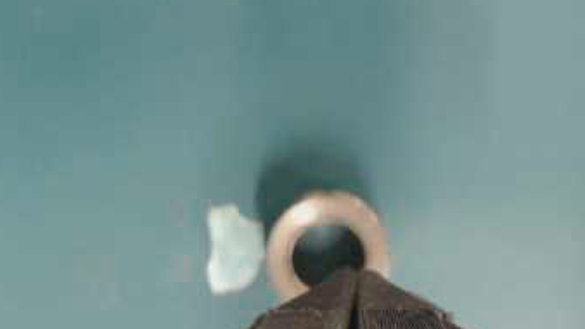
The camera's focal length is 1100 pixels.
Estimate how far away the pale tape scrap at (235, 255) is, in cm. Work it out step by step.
True size ≈ 1.6 cm
Opposite edges: (235, 206), (235, 291)
Size in the image = 291 - 206 = 85 px
Depth = focal length · true size / size in the image = 1100 · 1.6 / 85 = 20.7 cm
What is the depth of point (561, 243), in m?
0.211
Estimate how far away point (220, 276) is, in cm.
20.7
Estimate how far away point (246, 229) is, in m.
0.206
